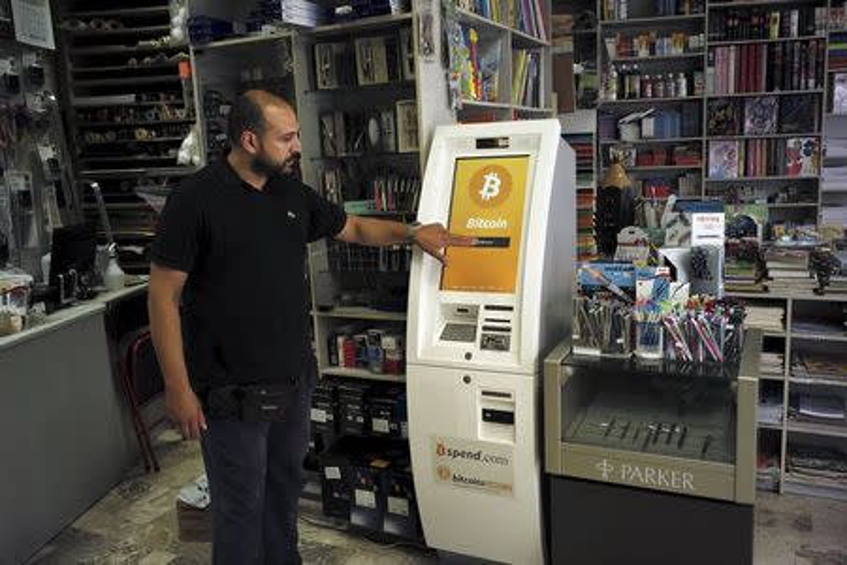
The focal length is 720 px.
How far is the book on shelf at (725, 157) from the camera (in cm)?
578.1
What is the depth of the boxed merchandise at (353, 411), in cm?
287.1
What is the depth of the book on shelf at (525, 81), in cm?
379.5
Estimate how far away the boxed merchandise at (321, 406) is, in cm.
295.3
